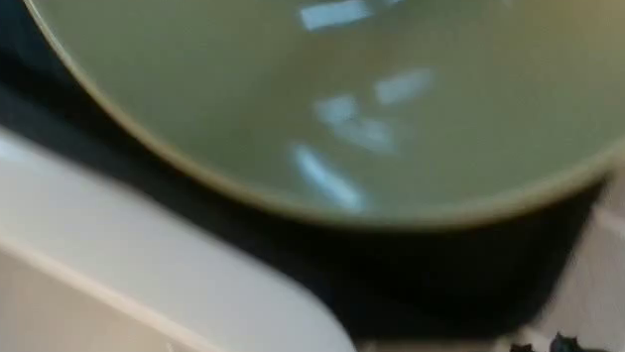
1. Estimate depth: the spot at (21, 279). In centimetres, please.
30.5
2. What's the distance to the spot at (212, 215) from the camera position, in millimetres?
297
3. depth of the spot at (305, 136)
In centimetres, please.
27.3
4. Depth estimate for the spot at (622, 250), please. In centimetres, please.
33.2
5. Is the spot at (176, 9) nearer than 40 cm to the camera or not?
Yes
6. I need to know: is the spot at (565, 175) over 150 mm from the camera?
Yes
